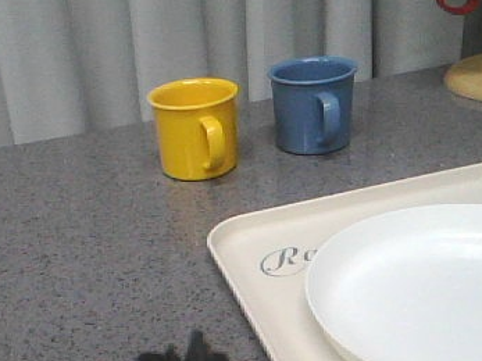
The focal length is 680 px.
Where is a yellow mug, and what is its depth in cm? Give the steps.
Position in the image: (195, 110)
Endpoints: (157, 129), (235, 129)
Span in the image = 235 − 157 = 78 px
Physical span ≈ 6.7 cm
Depth = focal length × physical span / span in the image = 680 × 6.7 / 78 = 58.4 cm
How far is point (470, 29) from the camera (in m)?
0.802
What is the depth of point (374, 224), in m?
0.452
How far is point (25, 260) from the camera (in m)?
0.499
